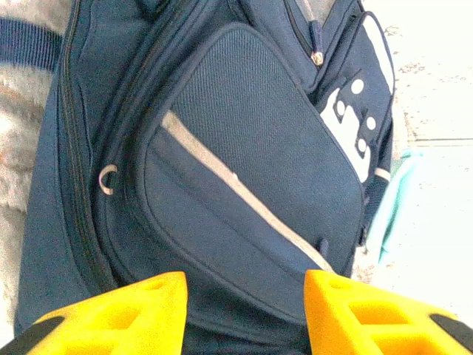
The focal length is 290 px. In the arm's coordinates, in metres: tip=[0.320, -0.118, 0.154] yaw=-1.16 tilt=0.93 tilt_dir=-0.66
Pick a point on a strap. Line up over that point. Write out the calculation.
Strap: at (40, 42)
Spot straight below the gripper: (116, 238)
Offset right in the image ≈ -0.021 m
Offset up in the image ≈ 0.102 m
Image right, in the arm's axes = (cos(yaw), sin(yaw)) = (cos(-1.16), sin(-1.16)) = (0.399, -0.917)
Image up, in the arm's axes = (-sin(yaw), cos(yaw)) = (0.917, 0.399)
Move = offset right · image right + offset up · image up = -0.021 · (0.399, -0.917) + 0.102 · (0.917, 0.399) = (0.085, 0.060) m
Goal = tip + move = (0.320, -0.118) + (0.085, 0.060) = (0.405, -0.058) m
Length of the move = √(0.085² + 0.060²) = 0.104 m
Lined up before the move (within 0.02 m)? 0.104 ≥ 0.02, so no
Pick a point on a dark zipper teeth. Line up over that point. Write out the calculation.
Dark zipper teeth: at (306, 47)
Spot straight below the gripper: (116, 238)
Offset right in the image ≈ 0.171 m
Offset up in the image ≈ 0.140 m
Image right, in the arm's axes = (cos(yaw), sin(yaw)) = (cos(-1.16), sin(-1.16)) = (0.399, -0.917)
Image up, in the arm's axes = (-sin(yaw), cos(yaw)) = (0.917, 0.399)
Move = offset right · image right + offset up · image up = 0.171 · (0.399, -0.917) + 0.140 · (0.917, 0.399) = (0.197, -0.101) m
Goal = tip + move = (0.320, -0.118) + (0.197, -0.101) = (0.517, -0.219) m
Length of the move = √(0.197² + (-0.101)²) = 0.221 m
Lined up before the move (within 0.02 m)? 0.221 ≥ 0.02, so no
